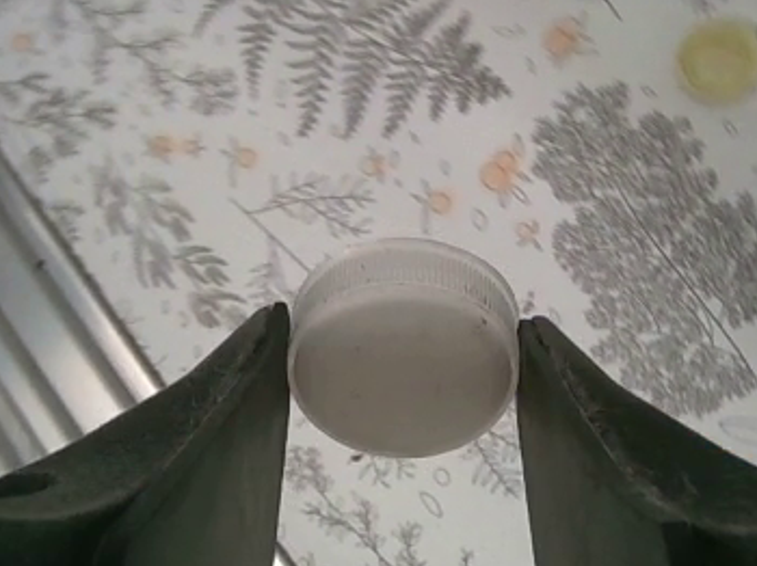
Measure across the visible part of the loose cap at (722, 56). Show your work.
True size ≈ 3.4 cm
Opposite edges: (722, 18), (722, 104)
Apparent size = 104 − 18 = 86 px
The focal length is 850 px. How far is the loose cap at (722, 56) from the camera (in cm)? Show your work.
Distance = focal length × true size / apparent size = 850 × 3.4 / 86 = 33.6 cm
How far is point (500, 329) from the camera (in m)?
0.140
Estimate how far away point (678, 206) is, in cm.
32.0
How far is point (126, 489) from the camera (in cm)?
7.1
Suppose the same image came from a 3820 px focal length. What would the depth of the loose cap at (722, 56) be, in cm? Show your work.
Distance = focal length × true size / apparent size = 3820 × 3.4 / 86 = 151.0 cm
